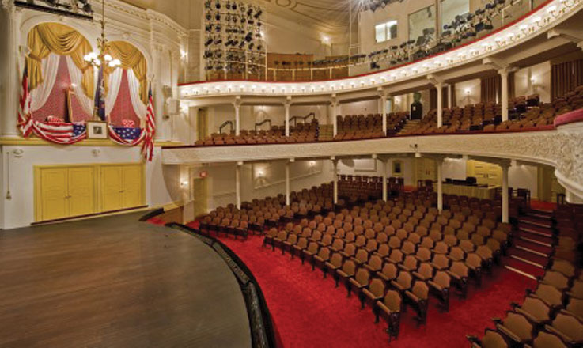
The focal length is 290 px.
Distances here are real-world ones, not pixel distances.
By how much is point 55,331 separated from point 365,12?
75.1ft

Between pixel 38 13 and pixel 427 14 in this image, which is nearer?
pixel 38 13

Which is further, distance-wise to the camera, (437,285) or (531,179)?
(531,179)

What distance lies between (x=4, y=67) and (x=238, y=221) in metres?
9.64

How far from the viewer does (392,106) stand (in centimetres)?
2241

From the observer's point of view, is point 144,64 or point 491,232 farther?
point 144,64

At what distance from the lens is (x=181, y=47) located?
52.1 ft

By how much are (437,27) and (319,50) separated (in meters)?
10.7

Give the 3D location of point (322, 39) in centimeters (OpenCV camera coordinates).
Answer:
(254, -1103, 2405)

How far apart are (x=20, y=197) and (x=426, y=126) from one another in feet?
54.6

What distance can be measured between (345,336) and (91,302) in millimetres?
4551

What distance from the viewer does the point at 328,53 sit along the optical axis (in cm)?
2452

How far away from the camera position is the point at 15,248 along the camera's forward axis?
7.46 meters

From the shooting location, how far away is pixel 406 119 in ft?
58.7

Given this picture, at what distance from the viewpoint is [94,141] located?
37.8ft

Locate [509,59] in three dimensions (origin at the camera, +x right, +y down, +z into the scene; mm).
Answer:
(7754, -4075, 10422)

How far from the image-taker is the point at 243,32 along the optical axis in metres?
17.4

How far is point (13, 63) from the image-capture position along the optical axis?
9.62 metres

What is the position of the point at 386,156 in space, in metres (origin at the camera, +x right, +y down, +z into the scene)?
(4.79, -0.86, 14.74)

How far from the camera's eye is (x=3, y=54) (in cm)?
963

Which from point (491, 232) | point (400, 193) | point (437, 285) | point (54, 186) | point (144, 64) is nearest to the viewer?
point (437, 285)

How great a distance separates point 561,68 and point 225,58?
653 inches

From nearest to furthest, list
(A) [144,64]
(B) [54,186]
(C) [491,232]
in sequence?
(C) [491,232], (B) [54,186], (A) [144,64]
